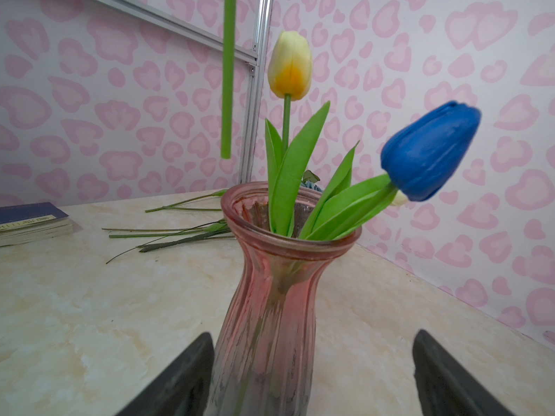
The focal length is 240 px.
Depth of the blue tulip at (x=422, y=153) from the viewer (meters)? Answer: around 0.102 m
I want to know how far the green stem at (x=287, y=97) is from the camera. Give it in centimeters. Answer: around 17.9 cm
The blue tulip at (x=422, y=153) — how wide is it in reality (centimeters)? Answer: around 2.7 cm
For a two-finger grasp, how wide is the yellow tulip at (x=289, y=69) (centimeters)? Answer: around 3.2 cm
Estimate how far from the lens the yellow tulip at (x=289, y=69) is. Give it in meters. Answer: around 0.169 m
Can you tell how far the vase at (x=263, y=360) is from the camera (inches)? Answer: around 6.8 in
